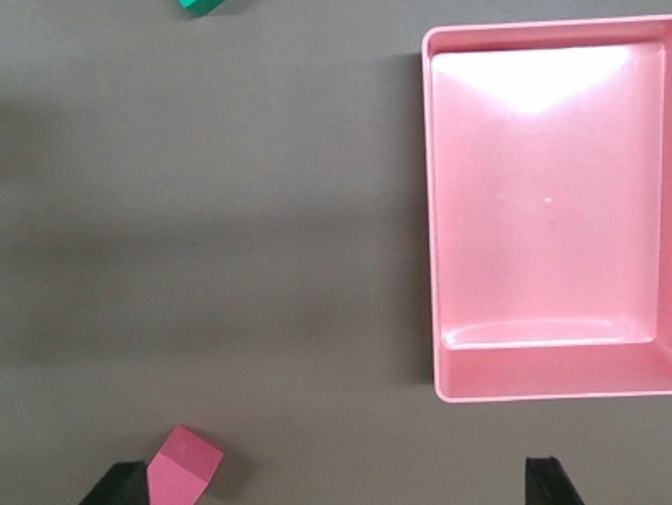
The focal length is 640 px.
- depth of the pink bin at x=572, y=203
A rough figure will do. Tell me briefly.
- 611 mm from the camera.
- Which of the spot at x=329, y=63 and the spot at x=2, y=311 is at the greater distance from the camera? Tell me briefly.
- the spot at x=2, y=311
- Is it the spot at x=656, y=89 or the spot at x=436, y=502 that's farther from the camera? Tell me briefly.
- Farther: the spot at x=436, y=502
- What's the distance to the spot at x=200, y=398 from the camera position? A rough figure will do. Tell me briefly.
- Depth: 706 mm.
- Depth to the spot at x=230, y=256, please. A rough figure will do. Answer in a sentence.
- The depth is 665 mm.
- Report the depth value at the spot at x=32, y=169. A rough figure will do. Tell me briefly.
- Roughly 668 mm from the viewpoint.
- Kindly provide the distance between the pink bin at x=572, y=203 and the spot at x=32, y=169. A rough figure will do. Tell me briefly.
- Just about 544 mm.
